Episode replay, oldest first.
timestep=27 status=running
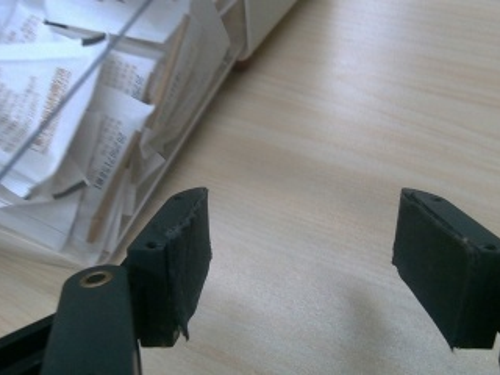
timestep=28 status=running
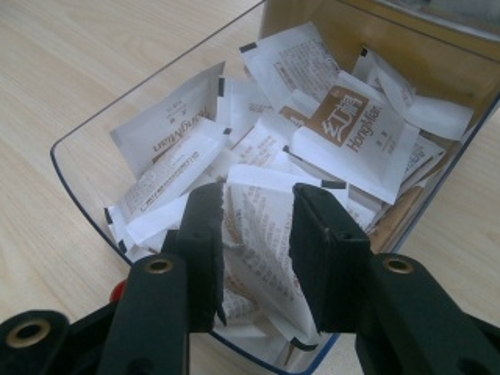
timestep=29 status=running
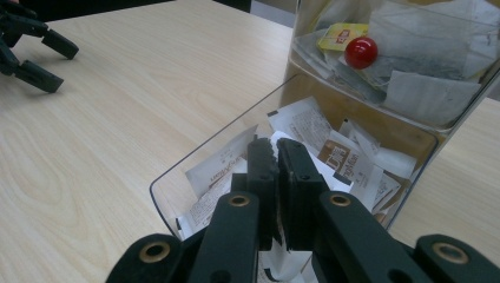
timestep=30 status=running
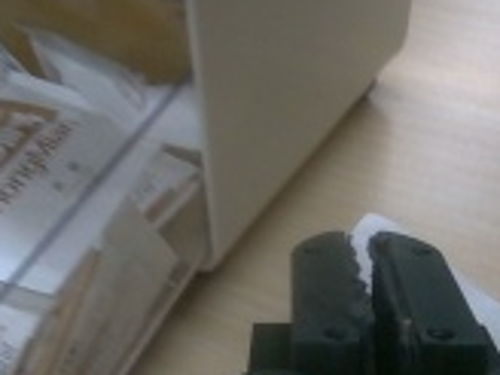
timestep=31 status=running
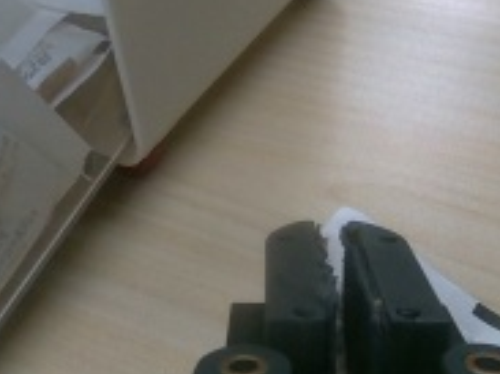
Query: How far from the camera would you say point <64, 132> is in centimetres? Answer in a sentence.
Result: Measured from the camera, point <64, 132> is 12.6 cm away.
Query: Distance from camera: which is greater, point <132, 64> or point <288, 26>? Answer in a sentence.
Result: Between point <288, 26> and point <132, 64>, the one that lies farther from the camera is point <288, 26>.
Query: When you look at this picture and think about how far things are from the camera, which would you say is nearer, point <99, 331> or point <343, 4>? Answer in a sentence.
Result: Of point <99, 331> and point <343, 4>, the camera is closer to point <99, 331>.
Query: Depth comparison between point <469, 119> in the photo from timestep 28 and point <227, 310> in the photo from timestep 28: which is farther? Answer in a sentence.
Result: Ranking point <469, 119> in the photo from timestep 28 and point <227, 310> in the photo from timestep 28 by depth, the farther comes out as point <469, 119> in the photo from timestep 28.
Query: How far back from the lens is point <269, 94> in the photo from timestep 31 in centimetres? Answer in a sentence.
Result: The estimated depth of point <269, 94> in the photo from timestep 31 from the camera is 20.4 cm.
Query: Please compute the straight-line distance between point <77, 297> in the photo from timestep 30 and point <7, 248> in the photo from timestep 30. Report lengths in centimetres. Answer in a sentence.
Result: The straight-line distance between point <77, 297> in the photo from timestep 30 and point <7, 248> in the photo from timestep 30 is 2.2 cm.
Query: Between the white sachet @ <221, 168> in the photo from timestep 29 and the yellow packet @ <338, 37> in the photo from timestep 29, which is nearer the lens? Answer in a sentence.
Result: Checking the yellow packet @ <338, 37> in the photo from timestep 29 against the white sachet @ <221, 168> in the photo from timestep 29, the one with less depth is the yellow packet.
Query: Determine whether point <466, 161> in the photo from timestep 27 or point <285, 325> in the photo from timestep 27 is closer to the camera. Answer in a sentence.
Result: Depth-wise, of point <466, 161> in the photo from timestep 27 and point <285, 325> in the photo from timestep 27, the nearer is point <285, 325> in the photo from timestep 27.
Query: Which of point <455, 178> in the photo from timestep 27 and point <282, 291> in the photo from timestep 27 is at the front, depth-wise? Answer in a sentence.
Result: Of point <282, 291> in the photo from timestep 27 and point <455, 178> in the photo from timestep 27, the one nearer the lens is point <282, 291> in the photo from timestep 27.
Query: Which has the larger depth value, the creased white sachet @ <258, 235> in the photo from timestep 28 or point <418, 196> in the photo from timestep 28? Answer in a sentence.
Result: Out of the creased white sachet @ <258, 235> in the photo from timestep 28 and point <418, 196> in the photo from timestep 28, the one further from the camera is point <418, 196> in the photo from timestep 28.
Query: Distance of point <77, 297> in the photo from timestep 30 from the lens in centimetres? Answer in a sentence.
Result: The distance between the lens and point <77, 297> in the photo from timestep 30 is 14.3 cm.
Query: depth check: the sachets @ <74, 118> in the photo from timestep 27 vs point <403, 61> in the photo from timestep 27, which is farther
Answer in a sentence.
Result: When the sachets @ <74, 118> in the photo from timestep 27 and point <403, 61> in the photo from timestep 27 are compared by camera distance, the farther is point <403, 61> in the photo from timestep 27.
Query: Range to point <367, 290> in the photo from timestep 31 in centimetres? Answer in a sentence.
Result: The distance from the camera to point <367, 290> in the photo from timestep 31 is 8.3 cm.
